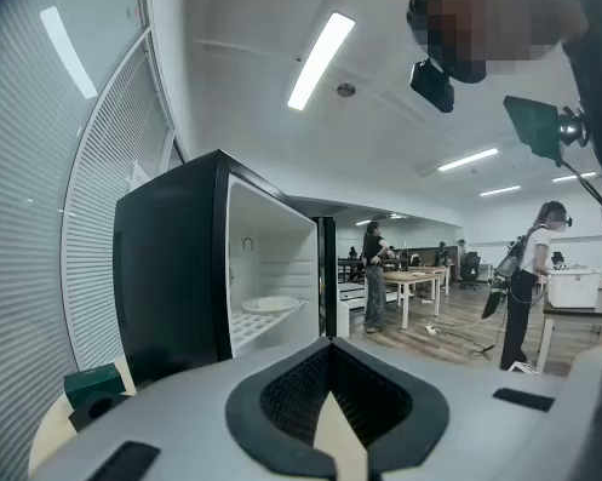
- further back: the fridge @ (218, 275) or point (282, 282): Point (282, 282).
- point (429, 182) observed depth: 14.0 ft.
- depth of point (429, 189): 14.0 ft.
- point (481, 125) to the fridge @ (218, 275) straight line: 14.6 ft.
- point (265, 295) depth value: 2.0 ft.
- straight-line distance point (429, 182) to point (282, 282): 17.9 ft.
